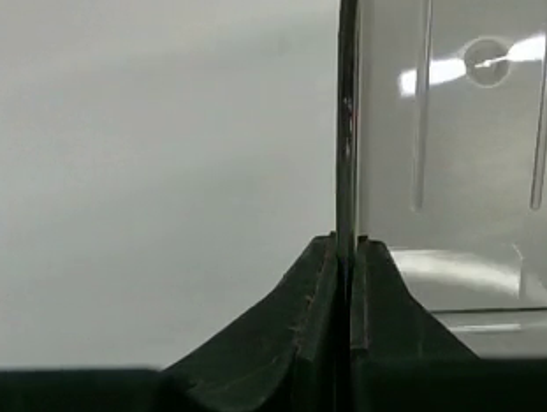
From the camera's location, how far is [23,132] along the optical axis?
507mm

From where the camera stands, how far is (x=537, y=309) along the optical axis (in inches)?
5.70

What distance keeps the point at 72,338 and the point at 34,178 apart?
0.374 feet

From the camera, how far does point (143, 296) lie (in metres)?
0.496

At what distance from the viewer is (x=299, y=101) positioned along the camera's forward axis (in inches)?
18.54

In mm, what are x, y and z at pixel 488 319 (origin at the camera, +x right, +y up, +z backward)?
(45, -24, -142)

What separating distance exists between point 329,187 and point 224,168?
74 mm

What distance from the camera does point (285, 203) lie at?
0.476 meters

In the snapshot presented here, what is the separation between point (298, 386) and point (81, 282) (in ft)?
1.468

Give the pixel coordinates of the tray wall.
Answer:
(496,60)

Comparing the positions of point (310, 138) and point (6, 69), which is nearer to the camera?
point (310, 138)

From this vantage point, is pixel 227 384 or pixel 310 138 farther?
pixel 310 138

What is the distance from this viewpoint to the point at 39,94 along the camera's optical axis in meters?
0.504

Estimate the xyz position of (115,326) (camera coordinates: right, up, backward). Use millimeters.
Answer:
(-107, -82, -501)

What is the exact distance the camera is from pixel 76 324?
0.505 metres

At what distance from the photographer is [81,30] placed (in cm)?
49.6

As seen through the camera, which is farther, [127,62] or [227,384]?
[127,62]

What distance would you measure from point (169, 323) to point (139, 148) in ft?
0.398
